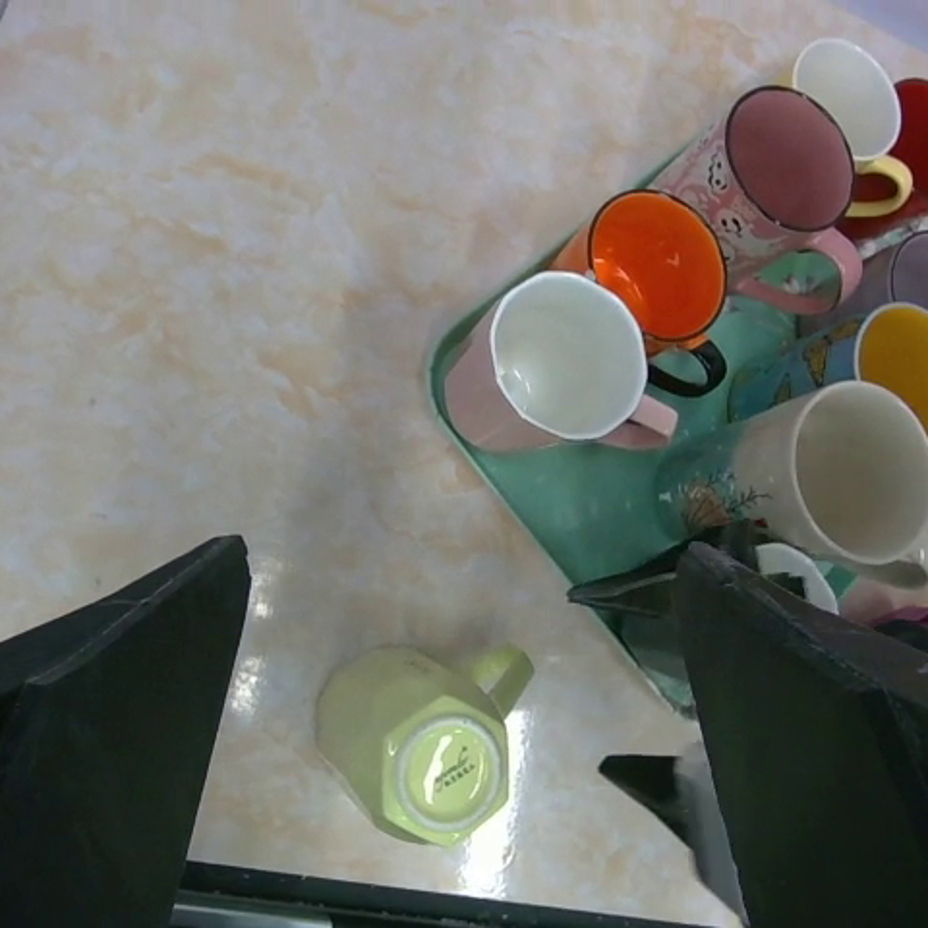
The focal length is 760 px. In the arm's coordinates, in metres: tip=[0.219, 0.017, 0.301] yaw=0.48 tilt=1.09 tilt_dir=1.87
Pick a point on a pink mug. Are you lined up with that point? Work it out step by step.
Pink mug: pixel (770, 174)
Going straight down, the gripper lands at: (296, 593)
Error right in the image ~ 0.233 m
Error up in the image ~ 0.223 m
Image right, in the arm's axes = (cos(yaw), sin(yaw)) = (cos(0.48), sin(0.48)) = (0.887, 0.462)
Image up, in the arm's axes = (-sin(yaw), cos(yaw)) = (-0.462, 0.887)
Move = error right * image right + error up * image up = 0.233 * (0.887, 0.462) + 0.223 * (-0.462, 0.887) = (0.104, 0.305) m
Goal = tip + move = (0.219, 0.017) + (0.104, 0.305) = (0.323, 0.322) m
Distance to move = sqrt(0.104**2 + 0.305**2) = 0.322 m
Lined up (within 0.02 m)? 0.322 >= 0.02, so no
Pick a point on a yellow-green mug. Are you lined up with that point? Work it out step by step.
Yellow-green mug: pixel (412, 743)
Going straight down, the gripper lands at: (296, 593)
Error right in the image ~ 0.039 m
Error up in the image ~ -0.064 m
Image right, in the arm's axes = (cos(yaw), sin(yaw)) = (cos(0.48), sin(0.48)) = (0.887, 0.462)
Image up, in the arm's axes = (-sin(yaw), cos(yaw)) = (-0.462, 0.887)
Move = error right * image right + error up * image up = 0.039 * (0.887, 0.462) + (-0.064) * (-0.462, 0.887) = (0.064, -0.039) m
Goal = tip + move = (0.219, 0.017) + (0.064, -0.039) = (0.283, -0.022) m
Distance to move = sqrt(0.064**2 + (-0.039)**2) = 0.075 m
Lined up (within 0.02 m)? 0.075 >= 0.02, so no
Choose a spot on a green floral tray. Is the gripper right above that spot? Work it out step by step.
Green floral tray: pixel (580, 497)
Going straight down, the gripper lands at: (296, 593)
Error right in the image ~ 0.175 m
Error up in the image ~ 0.060 m
Image right, in the arm's axes = (cos(yaw), sin(yaw)) = (cos(0.48), sin(0.48)) = (0.887, 0.462)
Image up, in the arm's axes = (-sin(yaw), cos(yaw)) = (-0.462, 0.887)
Move = error right * image right + error up * image up = 0.175 * (0.887, 0.462) + 0.060 * (-0.462, 0.887) = (0.128, 0.134) m
Goal = tip + move = (0.219, 0.017) + (0.128, 0.134) = (0.347, 0.151) m
Distance to move = sqrt(0.128**2 + 0.134**2) = 0.185 m
Lined up (within 0.02 m)? 0.185 >= 0.02, so no
